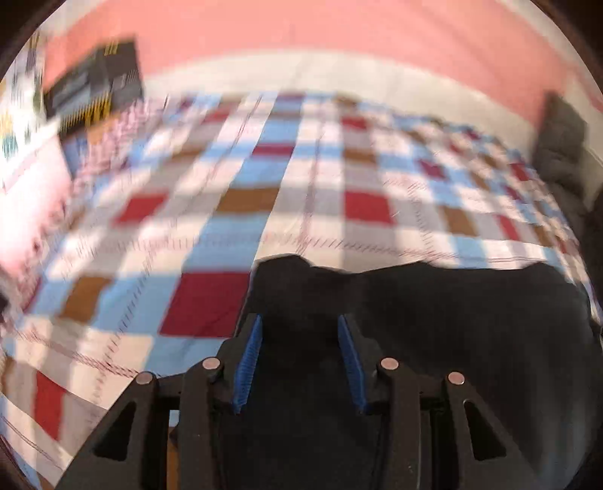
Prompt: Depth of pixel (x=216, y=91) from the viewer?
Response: 53.6 cm.

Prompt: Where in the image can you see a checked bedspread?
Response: (x=286, y=188)

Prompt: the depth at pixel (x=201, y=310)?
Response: 18.8 cm.

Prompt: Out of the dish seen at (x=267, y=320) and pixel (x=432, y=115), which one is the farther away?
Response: No dish in view, so I can't say.

